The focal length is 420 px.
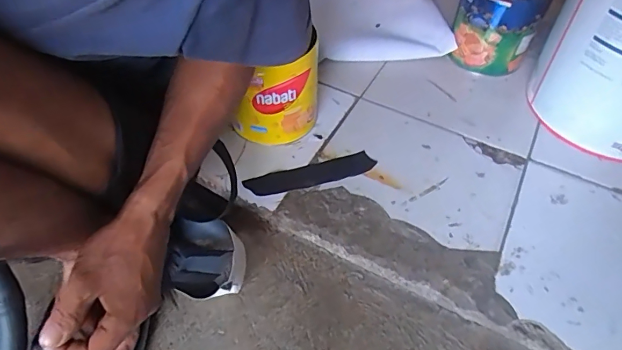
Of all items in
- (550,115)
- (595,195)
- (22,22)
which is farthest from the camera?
(550,115)

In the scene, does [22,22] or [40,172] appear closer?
[22,22]

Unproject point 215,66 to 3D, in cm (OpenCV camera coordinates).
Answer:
(-9.6, -10.9, 42.3)

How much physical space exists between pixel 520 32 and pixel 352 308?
555 mm

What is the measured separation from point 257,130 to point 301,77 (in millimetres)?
111

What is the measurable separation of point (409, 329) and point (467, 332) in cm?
7.3

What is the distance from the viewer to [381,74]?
0.807m

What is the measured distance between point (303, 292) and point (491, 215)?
11.57 inches

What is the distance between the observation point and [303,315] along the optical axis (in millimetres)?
529

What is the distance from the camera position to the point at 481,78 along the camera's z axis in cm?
80.2

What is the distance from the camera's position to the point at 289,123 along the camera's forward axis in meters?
0.650

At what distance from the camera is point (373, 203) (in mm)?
620

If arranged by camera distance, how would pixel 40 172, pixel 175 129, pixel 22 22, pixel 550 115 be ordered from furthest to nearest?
1. pixel 550 115
2. pixel 175 129
3. pixel 40 172
4. pixel 22 22

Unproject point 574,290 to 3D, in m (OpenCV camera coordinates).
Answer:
(0.337, 0.147, 0.540)

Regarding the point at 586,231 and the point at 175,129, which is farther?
the point at 586,231

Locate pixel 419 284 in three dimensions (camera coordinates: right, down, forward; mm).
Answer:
(142, 143, 553)

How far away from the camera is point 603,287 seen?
54.5 cm

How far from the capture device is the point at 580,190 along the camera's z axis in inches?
25.42

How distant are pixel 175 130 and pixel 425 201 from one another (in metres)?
0.381

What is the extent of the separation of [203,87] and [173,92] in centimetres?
3.6

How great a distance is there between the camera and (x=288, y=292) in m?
0.548

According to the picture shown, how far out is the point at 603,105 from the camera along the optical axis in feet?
2.045

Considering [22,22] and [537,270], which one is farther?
[537,270]
